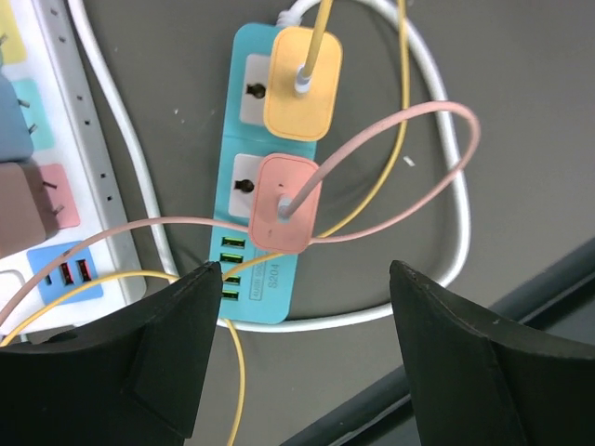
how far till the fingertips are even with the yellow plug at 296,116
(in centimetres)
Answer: 4.4 cm
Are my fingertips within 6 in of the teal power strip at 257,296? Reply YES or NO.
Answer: YES
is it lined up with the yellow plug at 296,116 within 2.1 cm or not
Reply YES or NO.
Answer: NO
